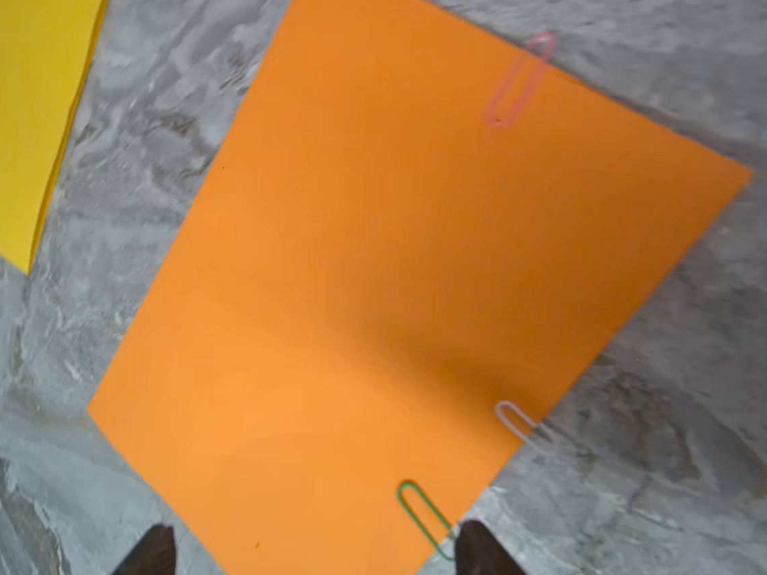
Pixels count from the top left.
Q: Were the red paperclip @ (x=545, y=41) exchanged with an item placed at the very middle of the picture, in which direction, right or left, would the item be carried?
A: right
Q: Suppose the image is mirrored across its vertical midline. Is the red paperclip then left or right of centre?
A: left
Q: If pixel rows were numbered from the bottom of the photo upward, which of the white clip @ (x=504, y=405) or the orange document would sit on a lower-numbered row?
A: the white clip
